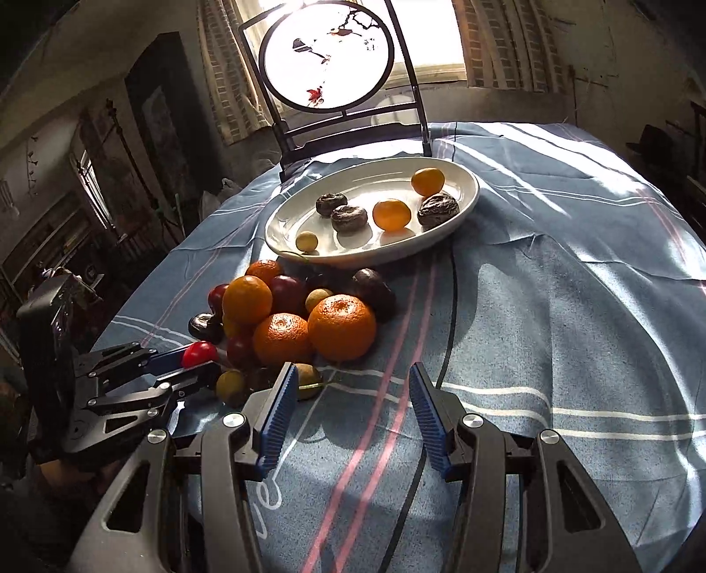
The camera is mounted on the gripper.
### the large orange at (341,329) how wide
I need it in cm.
about 4.5 cm

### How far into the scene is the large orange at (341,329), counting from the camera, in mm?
about 163 mm

